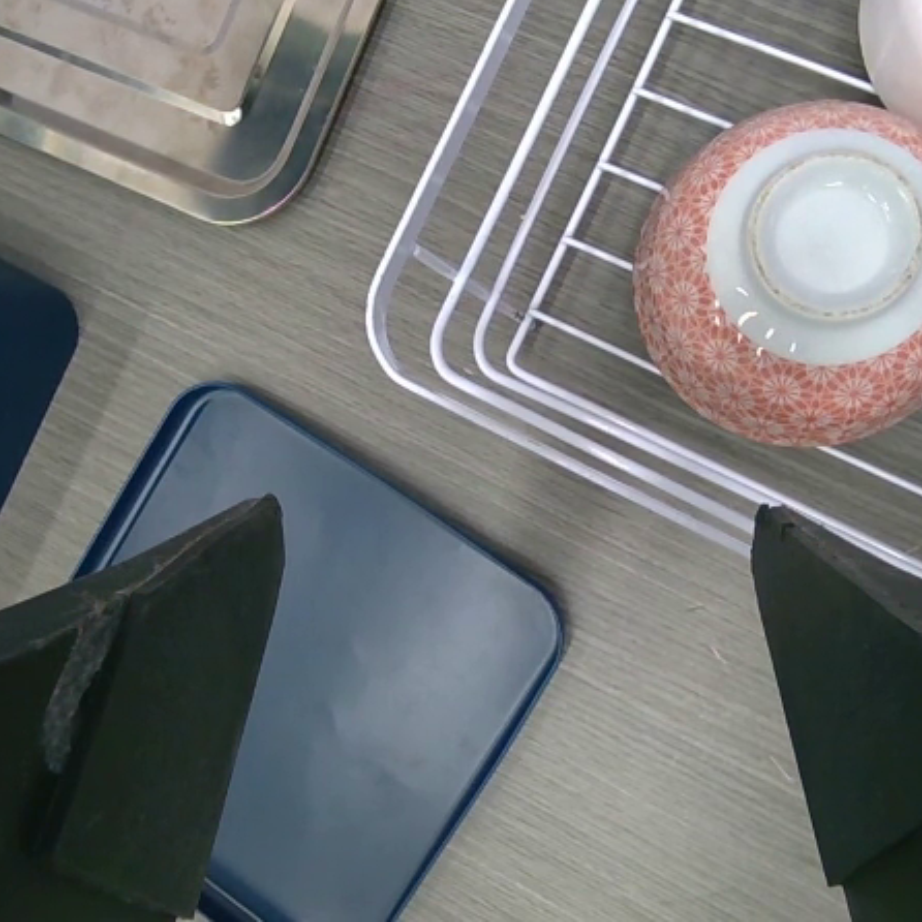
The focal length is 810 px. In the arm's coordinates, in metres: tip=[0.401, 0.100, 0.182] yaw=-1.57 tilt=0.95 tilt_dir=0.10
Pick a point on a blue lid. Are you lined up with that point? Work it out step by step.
Blue lid: at (412, 654)
Going straight down, the gripper lands at: (579, 502)
Error right in the picture: about -0.066 m
Error up in the picture: about -0.060 m
Picture right, in the arm's axes = (cos(yaw), sin(yaw)) = (cos(-1.57), sin(-1.57)) = (0.001, -1.000)
Picture up, in the arm's axes = (-sin(yaw), cos(yaw)) = (1.000, 0.001)
Move = error right * picture right + error up * picture up = -0.066 * (0.001, -1.000) + (-0.060) * (1.000, 0.001) = (-0.060, 0.066) m
New position = tip + move = (0.401, 0.100) + (-0.060, 0.066) = (0.341, 0.166) m
Length of the move = sqrt((-0.060)^2 + 0.066^2) = 0.089 m
Lined up (within 0.02 m)? 0.089 >= 0.02, so no
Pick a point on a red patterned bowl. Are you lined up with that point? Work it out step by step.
Red patterned bowl: at (811, 259)
Going straight down, the gripper lands at: (579, 502)
Error right in the picture: about 0.072 m
Error up in the picture: about 0.070 m
Picture right, in the arm's axes = (cos(yaw), sin(yaw)) = (cos(-1.57), sin(-1.57)) = (0.001, -1.000)
Picture up, in the arm's axes = (-sin(yaw), cos(yaw)) = (1.000, 0.001)
Move = error right * picture right + error up * picture up = 0.072 * (0.001, -1.000) + 0.070 * (1.000, 0.001) = (0.070, -0.072) m
New position = tip + move = (0.401, 0.100) + (0.070, -0.072) = (0.471, 0.028) m
Length of the move = sqrt(0.070^2 + (-0.072)^2) = 0.100 m
Lined up (within 0.02 m)? 0.100 >= 0.02, so no
